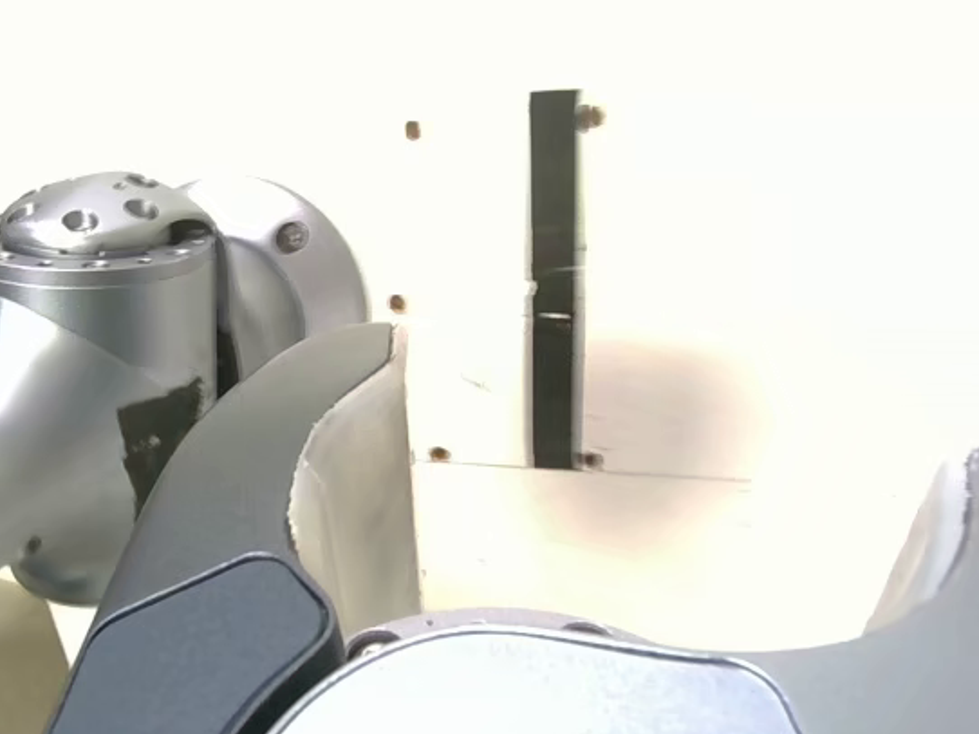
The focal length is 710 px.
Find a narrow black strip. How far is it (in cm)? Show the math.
Location: (555, 261)
Opposite edges: (554, 91), (557, 467)
Size in the image = sqrt((557 - 554)^2 + (467 - 91)^2) = 376 px
True size ≈ 14.8 cm
Distance = focal length * true size / size in the image = 710 * 14.8 / 376 = 27.9 cm
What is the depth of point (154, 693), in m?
0.063
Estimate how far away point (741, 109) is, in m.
0.231
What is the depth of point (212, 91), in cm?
26.8
